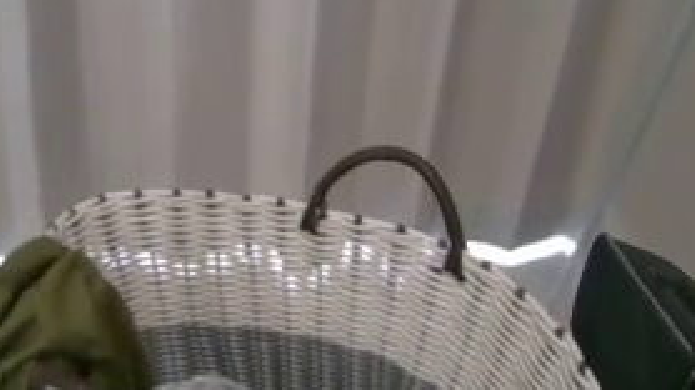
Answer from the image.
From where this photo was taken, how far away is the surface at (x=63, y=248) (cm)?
Around 56.0 cm.
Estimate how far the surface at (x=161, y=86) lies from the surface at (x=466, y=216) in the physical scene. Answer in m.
Around 0.622 m.
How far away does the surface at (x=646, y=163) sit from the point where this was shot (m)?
Around 1.335 m.
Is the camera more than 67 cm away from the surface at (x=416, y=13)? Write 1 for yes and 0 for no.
1
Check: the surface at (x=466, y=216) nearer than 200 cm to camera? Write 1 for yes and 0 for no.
1
